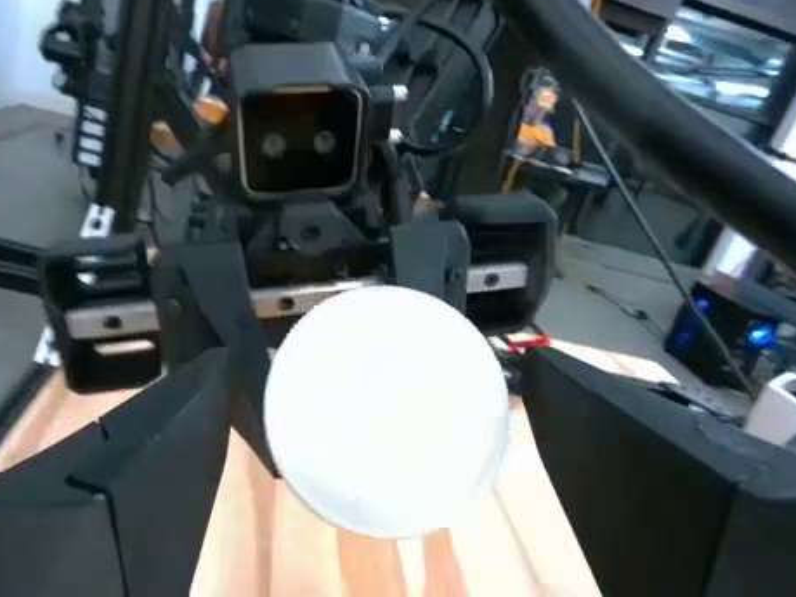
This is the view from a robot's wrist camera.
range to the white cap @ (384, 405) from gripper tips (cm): 1.2
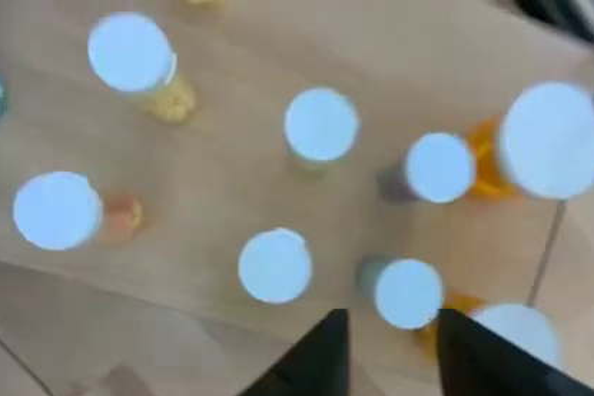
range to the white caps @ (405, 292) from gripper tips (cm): 6.6
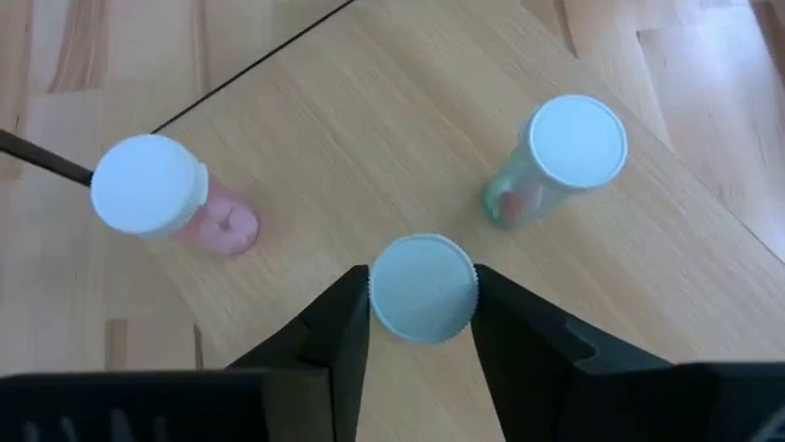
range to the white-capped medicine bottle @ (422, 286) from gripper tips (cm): 1.9
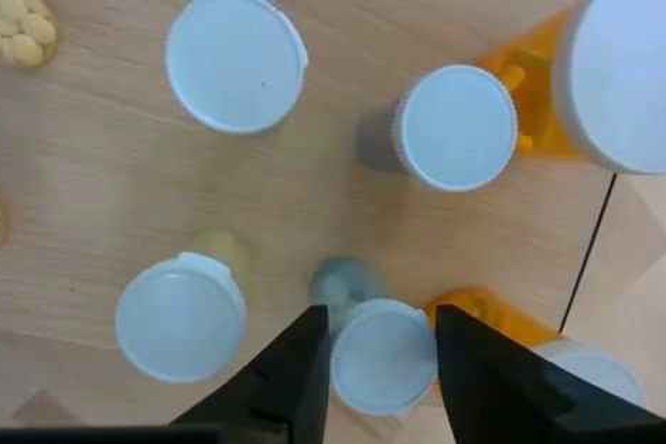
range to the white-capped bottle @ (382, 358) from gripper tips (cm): 0.8
